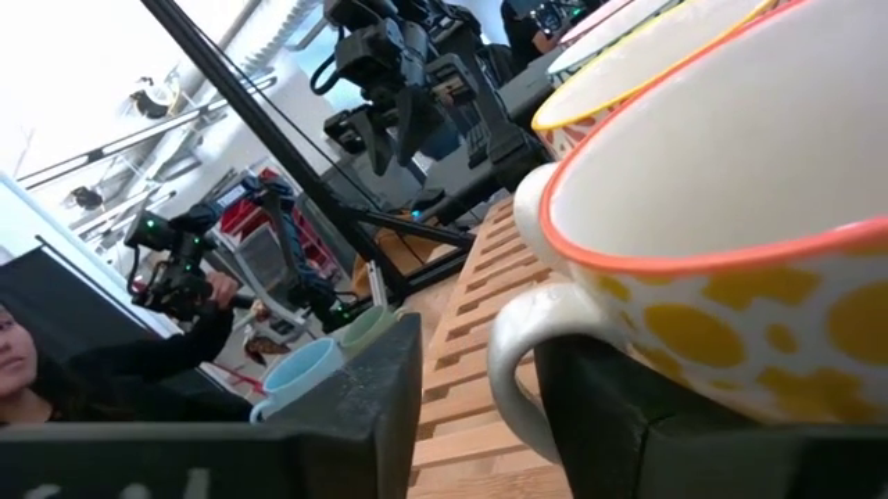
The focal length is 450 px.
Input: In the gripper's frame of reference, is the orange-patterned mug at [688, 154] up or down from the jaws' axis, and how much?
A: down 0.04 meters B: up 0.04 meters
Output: B
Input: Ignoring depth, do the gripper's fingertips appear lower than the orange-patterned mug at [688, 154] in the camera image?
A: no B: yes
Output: B
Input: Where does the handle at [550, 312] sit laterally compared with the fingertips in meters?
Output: right 0.01 meters
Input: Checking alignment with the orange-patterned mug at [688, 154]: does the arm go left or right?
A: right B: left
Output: A
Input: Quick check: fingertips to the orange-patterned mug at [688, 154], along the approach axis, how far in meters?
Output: 0.02 meters
